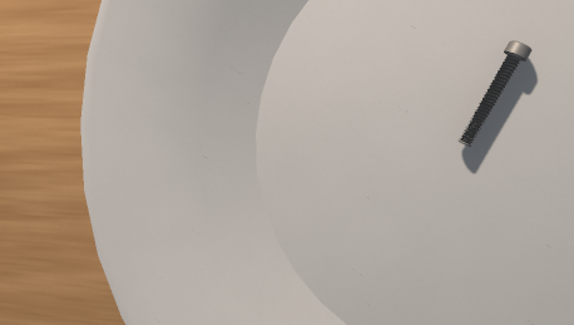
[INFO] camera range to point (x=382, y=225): 16.3 cm
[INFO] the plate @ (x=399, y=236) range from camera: 16.3 cm
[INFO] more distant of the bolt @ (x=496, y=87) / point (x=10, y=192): point (x=10, y=192)
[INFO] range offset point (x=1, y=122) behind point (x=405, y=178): 2.7 cm
